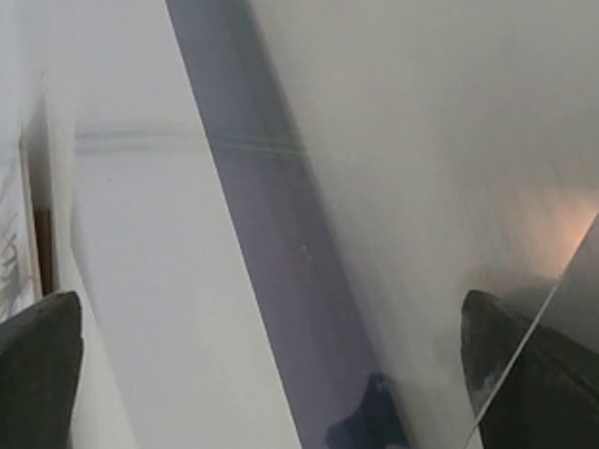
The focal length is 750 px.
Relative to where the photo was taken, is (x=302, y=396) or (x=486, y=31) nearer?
(x=486, y=31)

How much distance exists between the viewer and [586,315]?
0.127 m

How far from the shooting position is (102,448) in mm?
380

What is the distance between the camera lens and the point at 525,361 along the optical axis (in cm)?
11.6

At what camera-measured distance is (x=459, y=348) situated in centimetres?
15.3

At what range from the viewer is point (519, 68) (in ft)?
0.454

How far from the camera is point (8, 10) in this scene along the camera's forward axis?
1.986 ft

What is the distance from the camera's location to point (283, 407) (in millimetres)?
216

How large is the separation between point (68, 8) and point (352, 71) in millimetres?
301

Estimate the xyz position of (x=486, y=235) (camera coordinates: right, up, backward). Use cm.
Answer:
(3.6, -0.2, -14.6)

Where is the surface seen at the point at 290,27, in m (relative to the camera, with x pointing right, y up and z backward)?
(-0.003, 0.055, -0.210)

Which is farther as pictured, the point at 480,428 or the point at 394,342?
the point at 394,342

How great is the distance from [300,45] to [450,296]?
3.39 inches

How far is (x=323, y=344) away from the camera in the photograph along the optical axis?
197 mm

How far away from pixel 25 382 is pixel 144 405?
0.212 meters

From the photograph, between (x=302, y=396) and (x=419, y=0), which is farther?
(x=302, y=396)

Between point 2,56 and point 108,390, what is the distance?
1.233ft

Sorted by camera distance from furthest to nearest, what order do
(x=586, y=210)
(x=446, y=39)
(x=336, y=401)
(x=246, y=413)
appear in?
(x=246, y=413) → (x=336, y=401) → (x=446, y=39) → (x=586, y=210)

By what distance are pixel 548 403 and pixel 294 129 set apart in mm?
119

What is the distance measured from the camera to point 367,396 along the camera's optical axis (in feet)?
0.594

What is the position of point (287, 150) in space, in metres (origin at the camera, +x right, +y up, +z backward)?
(-0.004, 0.021, -0.212)

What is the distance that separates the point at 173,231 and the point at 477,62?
0.167 m

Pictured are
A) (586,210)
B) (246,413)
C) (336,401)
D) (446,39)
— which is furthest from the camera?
(246,413)
